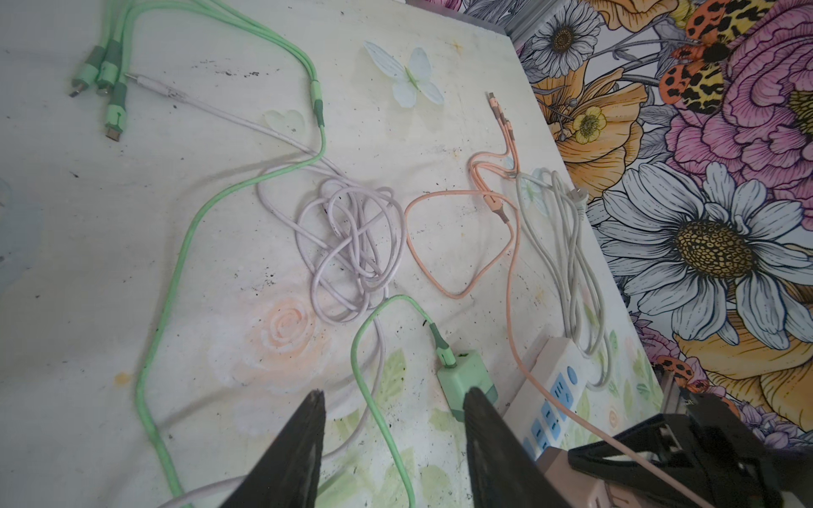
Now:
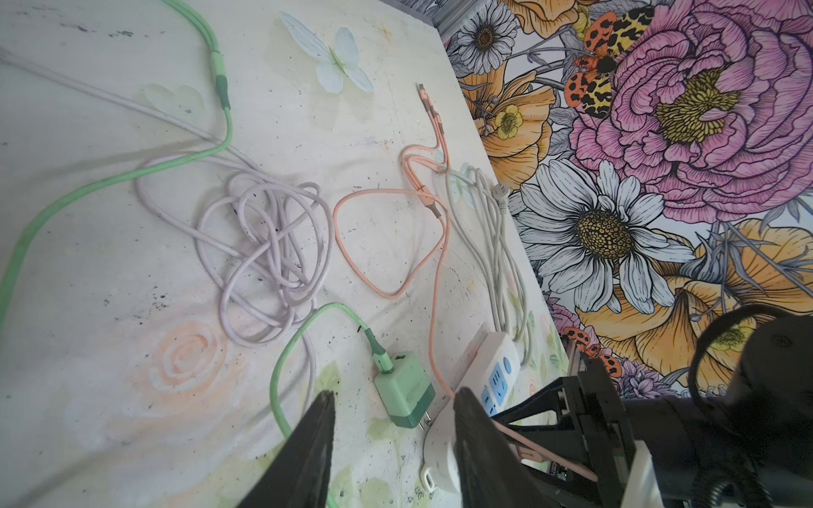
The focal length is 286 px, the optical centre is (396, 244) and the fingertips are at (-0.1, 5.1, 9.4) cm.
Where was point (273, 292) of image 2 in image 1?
[352, 281]
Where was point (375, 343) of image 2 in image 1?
[439, 338]
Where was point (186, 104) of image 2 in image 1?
[292, 125]
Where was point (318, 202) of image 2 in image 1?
[392, 203]
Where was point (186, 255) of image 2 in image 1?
[288, 244]
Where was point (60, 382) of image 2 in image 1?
[206, 330]
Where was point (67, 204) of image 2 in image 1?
[217, 201]
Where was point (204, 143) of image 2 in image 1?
[304, 155]
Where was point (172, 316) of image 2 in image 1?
[278, 292]
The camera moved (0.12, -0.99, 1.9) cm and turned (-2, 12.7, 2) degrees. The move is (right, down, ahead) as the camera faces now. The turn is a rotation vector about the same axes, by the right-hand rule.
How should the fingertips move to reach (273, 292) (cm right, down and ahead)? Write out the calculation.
In image 1: (352, 281)
Lens distortion: small
With the camera's turn undone = (352, 281) rotated by (2, -12.7, -2) degrees = (285, 276)
Shift in y = 276 - 292 = -16 px
Pixels from centre = 276 - 244 = 32 px
Depth = (focal length × move down - pixels from centre × move ahead) / shift = (286 × (-0.99) - 32 × 1.9) / (-16) = (-283.14 - 60.8) / (-16) = -343.94 / (-16) = 21.5 cm
Right of the camera ≈ -9.2 cm
Down from the camera ≈ 3.4 cm
Offset = (right, down, depth) - fingertips = (-9.2, 3.4, 21.5) - (-0.1, 5.1, 9.4) = (-9.1, -1.7, 12.1) cm
Between the fingers? no
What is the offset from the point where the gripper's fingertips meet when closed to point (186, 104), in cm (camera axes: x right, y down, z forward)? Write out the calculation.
In image 1: (292, 125)
Lens distortion: small
With the camera's turn undone = (292, 125) rotated by (2, -12.7, -2) degrees = (205, 103)
Shift in x = 205 - 186 = 19 px
Pixels from centre = 205 - 396 = -191 px
Depth = (focal length × move right - pixels from centre × move ahead) / shift = (286 × 0.12 - (-191) × 1.9) / 19 = (34.32 - (-362.9)) / 19 = 397.22 / 19 = 20.9 cm
Right of the camera ≈ -15.4 cm
Down from the camera ≈ -9.6 cm
Offset = (right, down, depth) - fingertips = (-15.4, -9.6, 20.9) - (-0.1, 5.1, 9.4) = (-15.3, -14.7, 11.5) cm
Between the fingers? no
